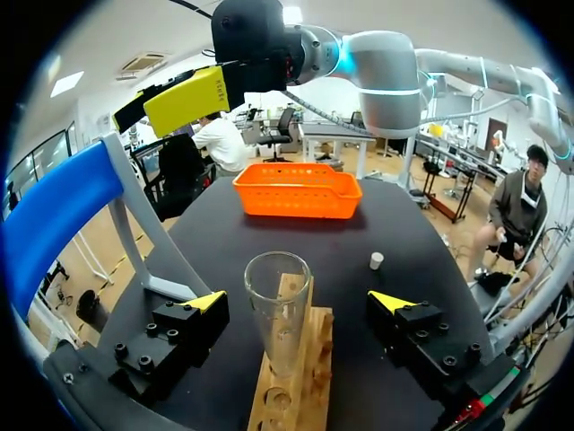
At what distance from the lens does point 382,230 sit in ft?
1.34

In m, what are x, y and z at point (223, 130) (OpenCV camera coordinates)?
(-0.658, -0.855, 1.495)

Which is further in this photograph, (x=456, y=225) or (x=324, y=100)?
(x=324, y=100)

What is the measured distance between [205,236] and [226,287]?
0.16 meters

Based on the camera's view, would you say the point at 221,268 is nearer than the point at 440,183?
Yes

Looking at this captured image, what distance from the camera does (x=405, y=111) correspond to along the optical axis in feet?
0.66

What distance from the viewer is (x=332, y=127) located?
6.543ft

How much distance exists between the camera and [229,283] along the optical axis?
297mm

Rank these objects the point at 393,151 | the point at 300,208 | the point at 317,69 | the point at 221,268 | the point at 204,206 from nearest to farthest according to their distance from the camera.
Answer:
the point at 317,69
the point at 221,268
the point at 300,208
the point at 204,206
the point at 393,151

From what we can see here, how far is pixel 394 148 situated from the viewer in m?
3.86

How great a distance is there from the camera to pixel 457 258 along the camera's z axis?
4.179 ft

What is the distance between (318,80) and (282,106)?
3.982 ft

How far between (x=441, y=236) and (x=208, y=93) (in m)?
2.12

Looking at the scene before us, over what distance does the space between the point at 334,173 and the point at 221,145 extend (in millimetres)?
1411

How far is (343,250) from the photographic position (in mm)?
361

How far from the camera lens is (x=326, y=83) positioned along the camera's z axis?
391.1 cm

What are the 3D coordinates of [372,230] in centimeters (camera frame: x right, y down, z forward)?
(17.4, 1.3, 41.0)

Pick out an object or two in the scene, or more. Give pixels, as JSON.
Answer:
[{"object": "clear glass test tube", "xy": [278, 310]}]
